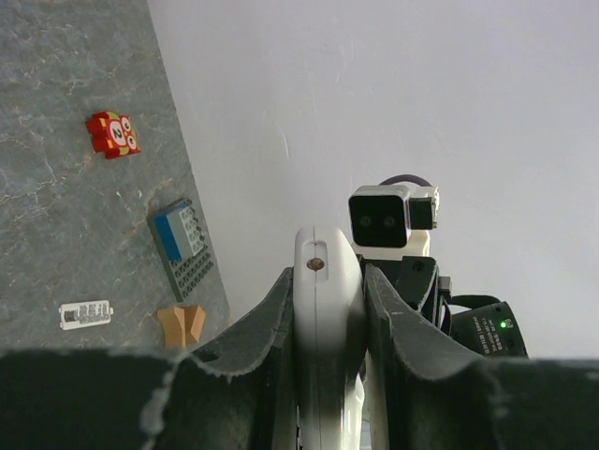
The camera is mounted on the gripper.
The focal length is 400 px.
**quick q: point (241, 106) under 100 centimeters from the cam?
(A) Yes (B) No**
A

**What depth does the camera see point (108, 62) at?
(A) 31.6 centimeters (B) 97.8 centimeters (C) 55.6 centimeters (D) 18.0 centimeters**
C

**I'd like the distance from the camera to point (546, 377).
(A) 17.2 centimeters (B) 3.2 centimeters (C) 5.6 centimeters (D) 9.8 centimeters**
B

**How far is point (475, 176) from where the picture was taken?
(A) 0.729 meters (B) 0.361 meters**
A

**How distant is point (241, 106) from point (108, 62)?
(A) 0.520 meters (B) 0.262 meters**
B

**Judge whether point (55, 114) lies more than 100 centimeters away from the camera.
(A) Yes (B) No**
B

